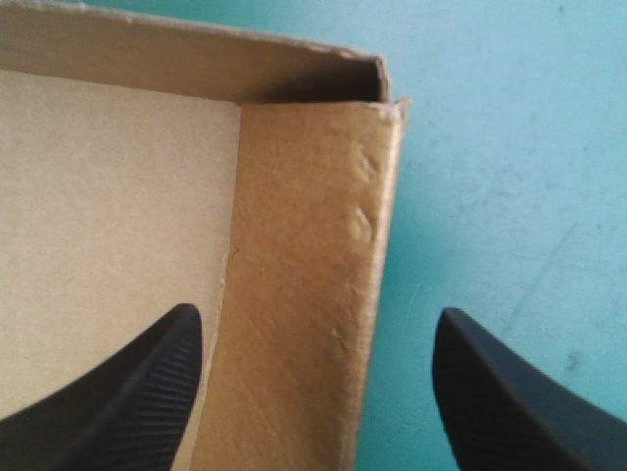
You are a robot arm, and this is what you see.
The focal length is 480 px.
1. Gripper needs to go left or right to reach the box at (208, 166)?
left
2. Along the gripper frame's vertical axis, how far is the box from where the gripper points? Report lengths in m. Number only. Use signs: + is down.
-0.022
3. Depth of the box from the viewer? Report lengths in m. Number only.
0.195
